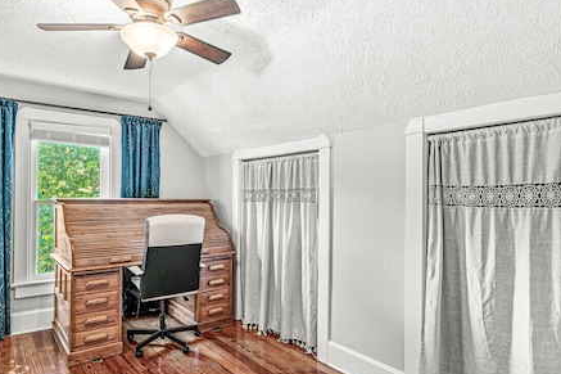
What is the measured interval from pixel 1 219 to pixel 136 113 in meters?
1.70

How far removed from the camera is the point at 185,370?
277 centimetres

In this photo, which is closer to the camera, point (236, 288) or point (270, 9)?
point (270, 9)

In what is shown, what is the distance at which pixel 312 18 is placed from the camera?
7.24 ft

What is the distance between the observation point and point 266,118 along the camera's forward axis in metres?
3.35

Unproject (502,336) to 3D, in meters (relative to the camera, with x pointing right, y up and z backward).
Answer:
(1.22, -0.83, -2.16)

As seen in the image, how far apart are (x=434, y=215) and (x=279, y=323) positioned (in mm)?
1855

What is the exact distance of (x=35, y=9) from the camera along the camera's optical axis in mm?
2122

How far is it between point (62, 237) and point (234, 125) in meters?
1.87

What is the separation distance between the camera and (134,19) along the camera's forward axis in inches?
73.3

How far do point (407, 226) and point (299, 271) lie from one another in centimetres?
123

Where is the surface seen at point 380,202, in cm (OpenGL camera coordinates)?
(70, -11, -275)

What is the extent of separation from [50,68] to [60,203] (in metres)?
1.15

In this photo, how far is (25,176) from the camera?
3.43 metres

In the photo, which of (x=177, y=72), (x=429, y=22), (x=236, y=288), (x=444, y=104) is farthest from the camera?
(x=236, y=288)

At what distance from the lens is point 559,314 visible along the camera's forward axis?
6.44 feet

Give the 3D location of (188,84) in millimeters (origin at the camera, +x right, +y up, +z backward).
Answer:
(-865, 946, -3471)

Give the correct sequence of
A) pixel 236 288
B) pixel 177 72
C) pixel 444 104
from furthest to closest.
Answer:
pixel 236 288 → pixel 177 72 → pixel 444 104

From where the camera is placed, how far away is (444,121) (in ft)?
7.88

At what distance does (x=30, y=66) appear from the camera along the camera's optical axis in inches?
119

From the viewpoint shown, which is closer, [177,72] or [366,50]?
[366,50]

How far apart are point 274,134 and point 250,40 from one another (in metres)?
1.10

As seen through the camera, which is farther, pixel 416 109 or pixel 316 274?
pixel 316 274
